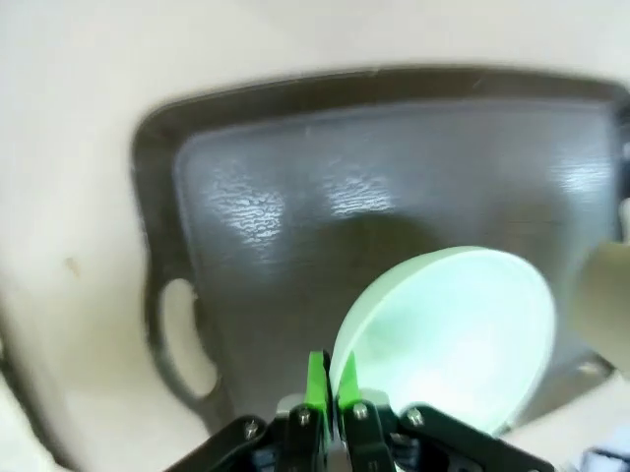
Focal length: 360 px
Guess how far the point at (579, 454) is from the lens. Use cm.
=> 35.5 centimetres.
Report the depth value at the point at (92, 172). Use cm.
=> 18.4 centimetres.
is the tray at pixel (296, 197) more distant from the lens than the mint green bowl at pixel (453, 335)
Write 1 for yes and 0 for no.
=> 1
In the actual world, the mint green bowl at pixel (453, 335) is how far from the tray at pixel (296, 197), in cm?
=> 11.7 centimetres.
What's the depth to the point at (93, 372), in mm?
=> 214 millimetres.
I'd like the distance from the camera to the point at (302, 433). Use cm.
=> 8.9 centimetres.
